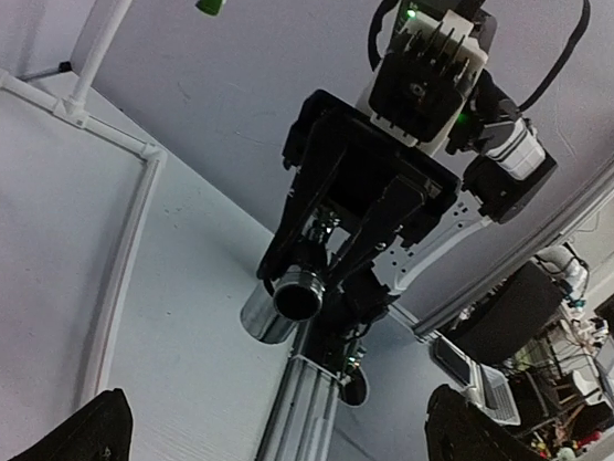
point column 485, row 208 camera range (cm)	49.2
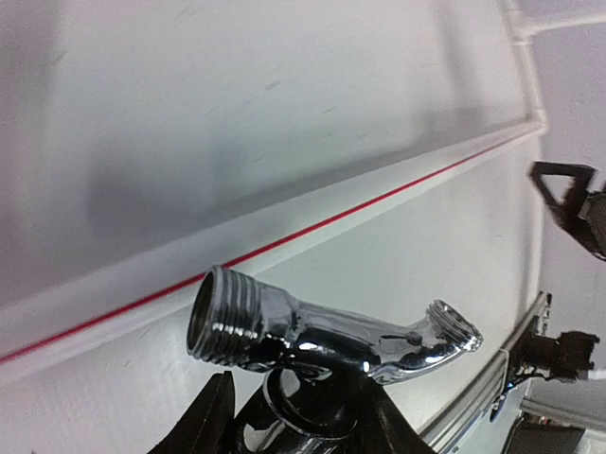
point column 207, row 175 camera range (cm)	14.6
